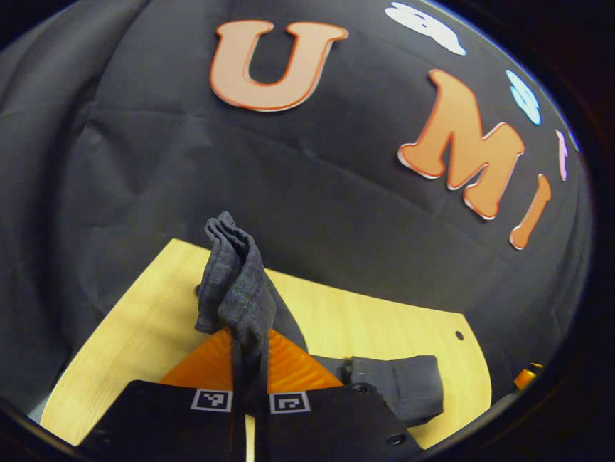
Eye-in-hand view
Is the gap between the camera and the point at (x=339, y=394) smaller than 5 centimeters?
no
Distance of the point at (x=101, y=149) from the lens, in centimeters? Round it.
26
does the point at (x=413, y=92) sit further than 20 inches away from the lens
no
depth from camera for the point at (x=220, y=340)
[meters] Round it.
0.12
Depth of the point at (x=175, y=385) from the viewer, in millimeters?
66
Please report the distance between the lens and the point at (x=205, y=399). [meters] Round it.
0.06
